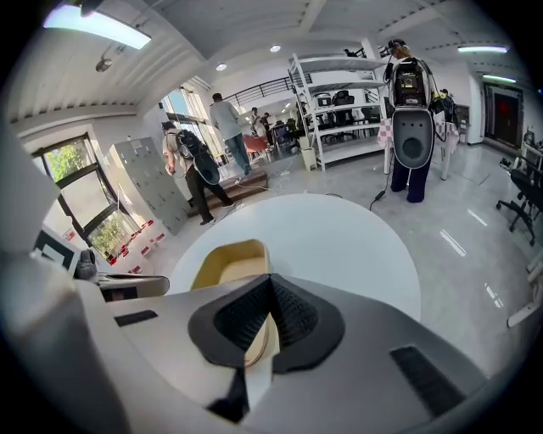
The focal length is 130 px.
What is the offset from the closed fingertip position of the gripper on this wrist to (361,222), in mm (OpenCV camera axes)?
(177, -38, 114)

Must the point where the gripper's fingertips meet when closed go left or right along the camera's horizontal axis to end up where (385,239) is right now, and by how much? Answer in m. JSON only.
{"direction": "right", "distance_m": 0.191}

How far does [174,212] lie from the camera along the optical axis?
2.058m

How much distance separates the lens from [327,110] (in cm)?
154.6

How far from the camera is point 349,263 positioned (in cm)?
17.6

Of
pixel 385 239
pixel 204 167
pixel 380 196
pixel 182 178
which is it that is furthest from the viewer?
pixel 182 178

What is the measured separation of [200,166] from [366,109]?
3.539 meters

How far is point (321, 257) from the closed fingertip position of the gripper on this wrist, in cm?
13.5

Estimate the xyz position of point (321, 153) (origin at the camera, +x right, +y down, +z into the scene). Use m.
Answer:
(0.793, -1.017, 1.936)

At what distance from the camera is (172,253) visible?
1.560 m

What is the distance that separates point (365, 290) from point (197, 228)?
2.240 m

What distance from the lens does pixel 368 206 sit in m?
1.105

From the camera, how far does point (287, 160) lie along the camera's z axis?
2533 millimetres

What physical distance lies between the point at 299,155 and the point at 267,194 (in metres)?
1.199

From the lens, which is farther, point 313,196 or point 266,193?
point 266,193

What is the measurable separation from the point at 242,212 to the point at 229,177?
8.878ft

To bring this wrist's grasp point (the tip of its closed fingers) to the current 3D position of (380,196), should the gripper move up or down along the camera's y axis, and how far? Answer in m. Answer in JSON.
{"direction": "up", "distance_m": 0.251}

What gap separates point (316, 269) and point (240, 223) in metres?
0.256

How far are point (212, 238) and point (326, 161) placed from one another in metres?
2.208

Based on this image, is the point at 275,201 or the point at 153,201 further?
the point at 153,201

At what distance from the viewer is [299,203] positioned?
0.349 m

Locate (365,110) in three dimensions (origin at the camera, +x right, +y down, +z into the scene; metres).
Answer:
(2.048, -2.331, 2.001)

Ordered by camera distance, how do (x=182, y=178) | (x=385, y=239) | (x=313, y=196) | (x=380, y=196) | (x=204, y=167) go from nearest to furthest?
(x=385, y=239) → (x=313, y=196) → (x=380, y=196) → (x=204, y=167) → (x=182, y=178)

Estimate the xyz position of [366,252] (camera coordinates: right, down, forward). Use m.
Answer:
(0.150, 0.060, 0.174)

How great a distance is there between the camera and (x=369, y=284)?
0.139 meters

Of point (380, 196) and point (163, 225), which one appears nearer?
point (380, 196)

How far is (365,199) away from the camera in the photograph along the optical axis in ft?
3.918
